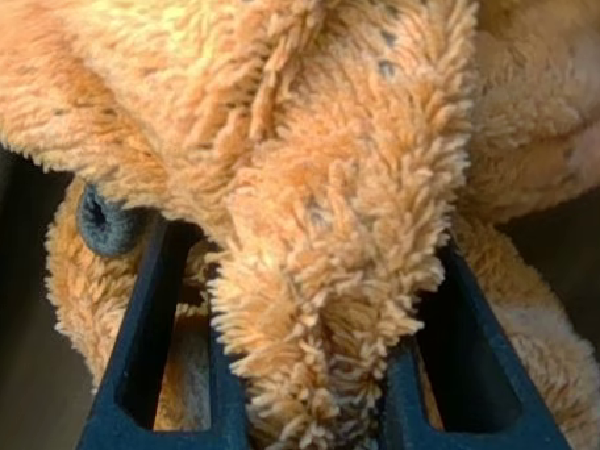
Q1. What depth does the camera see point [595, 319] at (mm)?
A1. About 152 mm

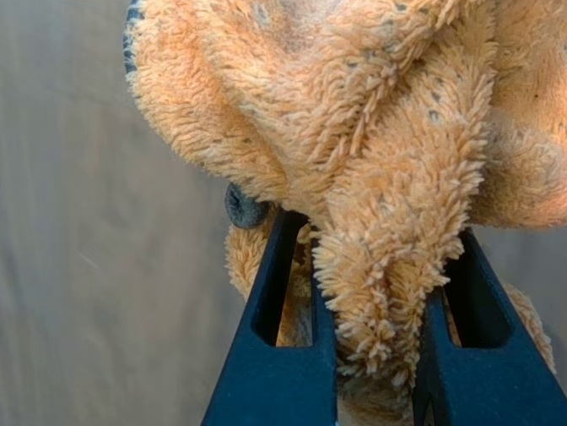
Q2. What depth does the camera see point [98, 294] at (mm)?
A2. About 290 mm

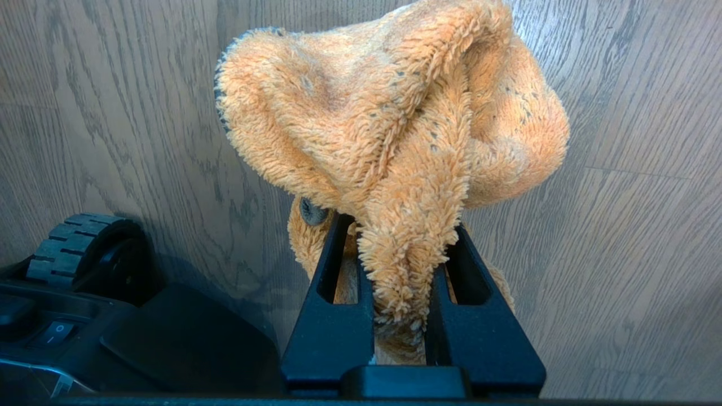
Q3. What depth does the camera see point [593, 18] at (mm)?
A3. About 338 mm

